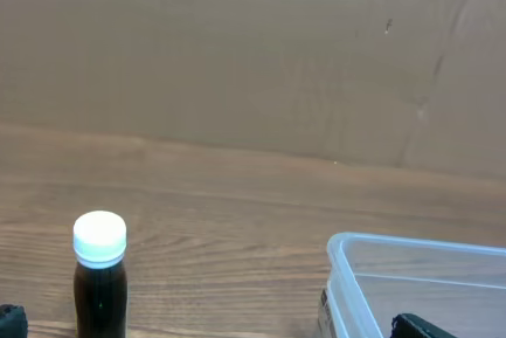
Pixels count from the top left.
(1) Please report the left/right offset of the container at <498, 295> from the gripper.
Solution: 0.227 m right.
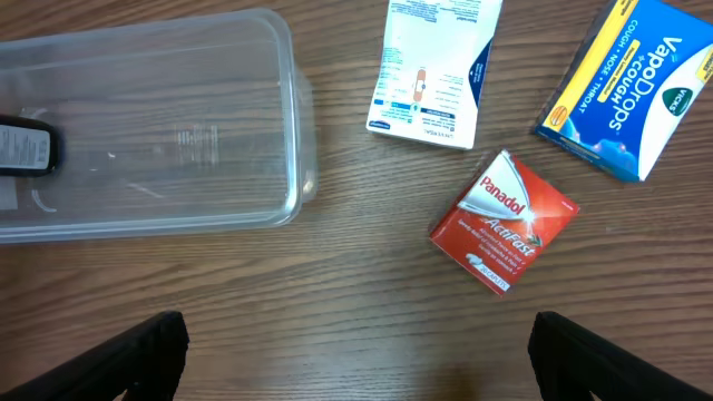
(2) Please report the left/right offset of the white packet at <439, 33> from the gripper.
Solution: 0.061 m right.
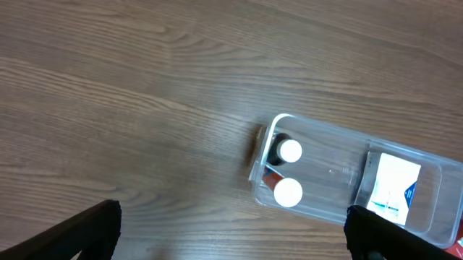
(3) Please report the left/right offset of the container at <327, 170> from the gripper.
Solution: 0.175 m right.
